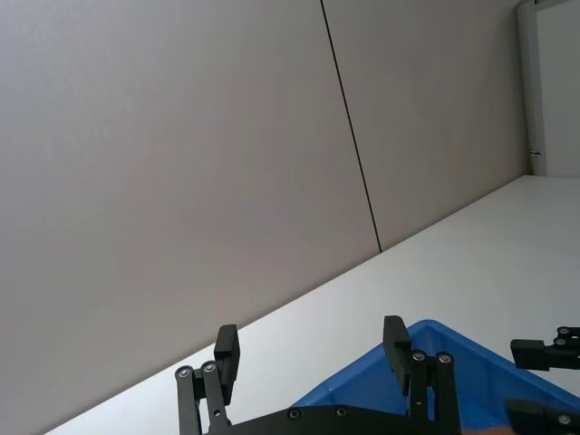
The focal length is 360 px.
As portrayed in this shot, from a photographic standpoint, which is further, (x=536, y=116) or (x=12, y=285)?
(x=536, y=116)

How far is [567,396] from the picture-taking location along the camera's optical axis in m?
0.237

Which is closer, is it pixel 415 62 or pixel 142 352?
pixel 142 352

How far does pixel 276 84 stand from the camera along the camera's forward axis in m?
0.520

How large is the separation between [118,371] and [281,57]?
0.489 metres

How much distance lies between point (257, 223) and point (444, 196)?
1.308 ft

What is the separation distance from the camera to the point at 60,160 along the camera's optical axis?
412 mm

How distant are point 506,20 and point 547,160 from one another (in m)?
0.299

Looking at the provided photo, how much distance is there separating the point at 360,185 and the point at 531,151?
1.463ft

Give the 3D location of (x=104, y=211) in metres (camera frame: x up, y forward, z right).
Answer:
(0.001, 0.438, -0.230)

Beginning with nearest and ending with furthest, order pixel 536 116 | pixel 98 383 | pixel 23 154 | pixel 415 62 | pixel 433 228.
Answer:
pixel 23 154, pixel 98 383, pixel 415 62, pixel 433 228, pixel 536 116

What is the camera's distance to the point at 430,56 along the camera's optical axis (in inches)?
24.98

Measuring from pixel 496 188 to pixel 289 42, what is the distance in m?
0.555

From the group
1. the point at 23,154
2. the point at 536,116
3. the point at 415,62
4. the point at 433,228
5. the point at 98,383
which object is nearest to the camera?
the point at 23,154

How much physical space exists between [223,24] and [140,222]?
0.284 meters

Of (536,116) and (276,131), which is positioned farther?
(536,116)

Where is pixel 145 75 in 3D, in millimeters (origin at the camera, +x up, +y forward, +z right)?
(170, 442, -182)

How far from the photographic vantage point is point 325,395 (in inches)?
11.40

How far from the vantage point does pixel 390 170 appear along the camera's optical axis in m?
0.637

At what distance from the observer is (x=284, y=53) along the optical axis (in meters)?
0.518

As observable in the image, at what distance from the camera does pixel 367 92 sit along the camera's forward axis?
592 mm

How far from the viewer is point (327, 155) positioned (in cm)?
57.5

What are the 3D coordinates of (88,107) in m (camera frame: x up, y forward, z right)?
(0.124, 0.418, -0.240)
